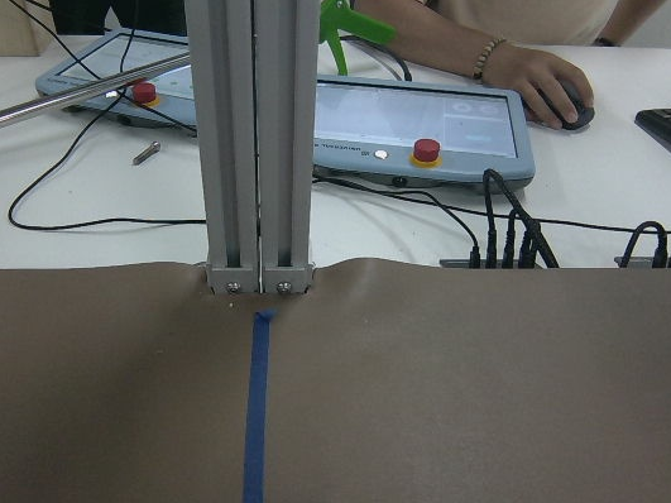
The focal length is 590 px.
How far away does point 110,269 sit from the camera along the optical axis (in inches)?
15.81

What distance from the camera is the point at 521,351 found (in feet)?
1.218

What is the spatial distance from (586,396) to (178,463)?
9.28 inches

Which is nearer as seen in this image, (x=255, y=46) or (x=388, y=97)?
(x=255, y=46)

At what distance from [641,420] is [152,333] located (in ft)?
0.966

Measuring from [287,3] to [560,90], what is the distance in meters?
0.618

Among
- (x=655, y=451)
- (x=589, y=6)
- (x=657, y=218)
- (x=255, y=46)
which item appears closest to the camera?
(x=255, y=46)

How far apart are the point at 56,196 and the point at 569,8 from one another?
33.76 inches

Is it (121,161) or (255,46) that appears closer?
(255,46)

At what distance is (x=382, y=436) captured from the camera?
31.8cm

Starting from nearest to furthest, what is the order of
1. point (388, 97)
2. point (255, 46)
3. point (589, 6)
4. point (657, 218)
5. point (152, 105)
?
1. point (255, 46)
2. point (657, 218)
3. point (152, 105)
4. point (388, 97)
5. point (589, 6)

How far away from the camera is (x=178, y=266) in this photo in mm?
403

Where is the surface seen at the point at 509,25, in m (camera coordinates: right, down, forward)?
(0.296, -0.383, 1.011)

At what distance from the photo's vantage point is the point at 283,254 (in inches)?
14.67

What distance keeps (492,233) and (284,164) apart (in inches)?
10.25

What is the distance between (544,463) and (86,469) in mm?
239

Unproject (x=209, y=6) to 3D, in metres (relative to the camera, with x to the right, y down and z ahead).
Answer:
(-0.059, -0.115, 0.276)

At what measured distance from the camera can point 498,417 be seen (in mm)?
333

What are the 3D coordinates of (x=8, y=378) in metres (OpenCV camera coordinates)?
(-0.189, 0.073, 0.331)

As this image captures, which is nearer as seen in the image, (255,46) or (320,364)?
(255,46)

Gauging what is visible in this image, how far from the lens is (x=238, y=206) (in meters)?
0.343

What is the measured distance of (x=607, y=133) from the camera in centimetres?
81.9

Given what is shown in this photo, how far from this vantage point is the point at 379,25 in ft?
2.928
